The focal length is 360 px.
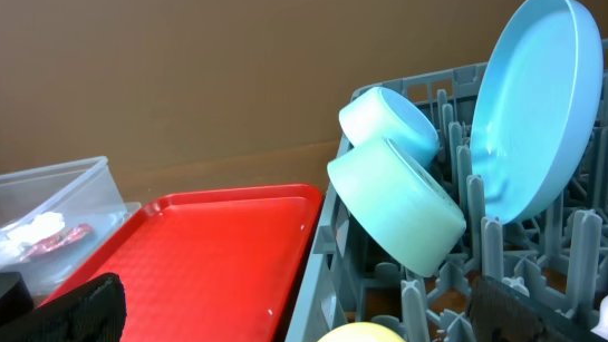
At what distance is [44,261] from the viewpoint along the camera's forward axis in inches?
17.86

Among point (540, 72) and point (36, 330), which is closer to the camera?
point (36, 330)

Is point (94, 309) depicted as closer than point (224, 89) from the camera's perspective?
Yes

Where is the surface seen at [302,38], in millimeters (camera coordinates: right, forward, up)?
(-2, 564, 210)

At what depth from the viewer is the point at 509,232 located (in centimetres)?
33.0

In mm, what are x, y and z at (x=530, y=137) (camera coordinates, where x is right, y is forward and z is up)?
(192, 308, 29)

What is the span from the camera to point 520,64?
33.5cm

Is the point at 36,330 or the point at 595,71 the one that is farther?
the point at 595,71

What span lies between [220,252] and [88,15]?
48.8 centimetres

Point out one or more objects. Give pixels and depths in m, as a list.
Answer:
- plate [533,105]: 0.309 m

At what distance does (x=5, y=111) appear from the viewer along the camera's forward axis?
2.431 feet

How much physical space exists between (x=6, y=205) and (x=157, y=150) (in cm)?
27.6

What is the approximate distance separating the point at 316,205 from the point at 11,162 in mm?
776

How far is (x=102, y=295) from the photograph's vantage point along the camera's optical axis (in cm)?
8.4

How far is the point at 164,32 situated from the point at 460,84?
47.5cm

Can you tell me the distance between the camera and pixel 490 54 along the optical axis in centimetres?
52.7

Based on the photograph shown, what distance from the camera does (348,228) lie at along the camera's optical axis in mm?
304

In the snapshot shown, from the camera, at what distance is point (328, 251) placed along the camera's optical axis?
26.0 centimetres
